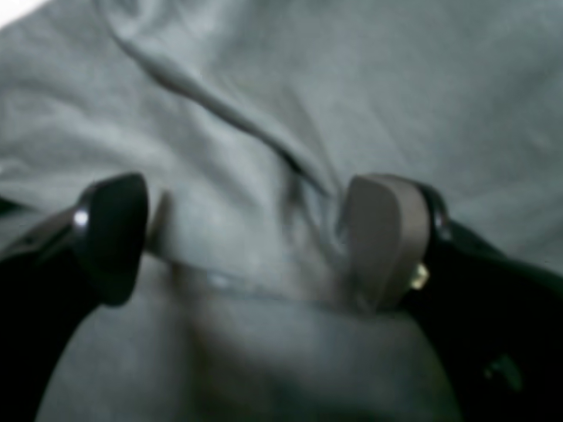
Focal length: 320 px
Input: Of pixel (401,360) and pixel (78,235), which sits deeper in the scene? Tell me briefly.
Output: Pixel (401,360) is farther.
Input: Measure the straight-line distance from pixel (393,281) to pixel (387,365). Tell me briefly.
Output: Somewhere around 68 millimeters.
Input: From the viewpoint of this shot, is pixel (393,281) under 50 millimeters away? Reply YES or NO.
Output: NO.
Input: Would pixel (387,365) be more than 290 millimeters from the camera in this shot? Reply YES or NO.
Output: NO.
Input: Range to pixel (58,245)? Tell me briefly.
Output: Close to 67 millimeters.
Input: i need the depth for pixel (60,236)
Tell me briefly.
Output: I'd estimate 69 millimeters.
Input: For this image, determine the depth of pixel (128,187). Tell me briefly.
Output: Maybe 90 millimeters.
